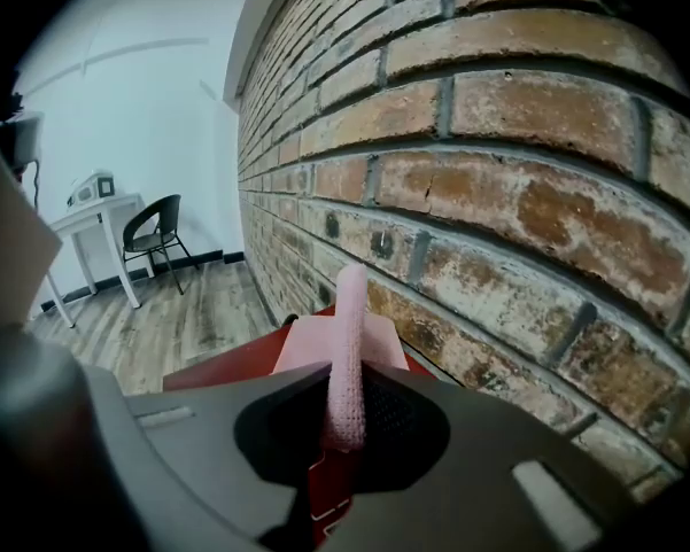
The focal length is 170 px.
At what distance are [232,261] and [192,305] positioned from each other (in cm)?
68.4

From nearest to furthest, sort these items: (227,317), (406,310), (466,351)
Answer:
(466,351) → (406,310) → (227,317)

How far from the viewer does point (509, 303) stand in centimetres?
8.2

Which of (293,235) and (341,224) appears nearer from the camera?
(341,224)

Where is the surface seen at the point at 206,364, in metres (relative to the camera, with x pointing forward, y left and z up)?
(0.111, 0.114, -0.072)

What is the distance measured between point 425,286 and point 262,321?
94.1 cm

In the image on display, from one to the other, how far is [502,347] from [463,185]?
0.11 metres

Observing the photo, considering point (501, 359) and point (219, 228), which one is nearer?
point (501, 359)

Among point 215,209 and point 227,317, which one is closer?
point 227,317

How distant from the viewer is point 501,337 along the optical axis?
8.8 centimetres

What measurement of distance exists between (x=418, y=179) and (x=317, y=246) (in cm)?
18.2

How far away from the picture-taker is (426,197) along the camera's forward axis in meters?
0.11

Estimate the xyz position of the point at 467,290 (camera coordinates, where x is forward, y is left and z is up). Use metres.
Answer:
(0.103, -0.084, -0.010)

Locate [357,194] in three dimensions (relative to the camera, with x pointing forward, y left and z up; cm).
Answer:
(17.0, -1.3, 8.5)

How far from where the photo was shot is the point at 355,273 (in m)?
0.13

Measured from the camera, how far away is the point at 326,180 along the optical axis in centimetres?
20.8

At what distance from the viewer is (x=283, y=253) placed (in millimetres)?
429

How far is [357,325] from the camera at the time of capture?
103 millimetres

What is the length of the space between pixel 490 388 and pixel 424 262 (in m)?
0.11

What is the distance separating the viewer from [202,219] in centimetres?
125.6

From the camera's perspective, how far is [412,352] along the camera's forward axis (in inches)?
6.07

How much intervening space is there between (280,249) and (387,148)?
380mm

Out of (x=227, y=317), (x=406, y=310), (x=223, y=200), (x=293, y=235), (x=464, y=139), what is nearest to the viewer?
(x=464, y=139)
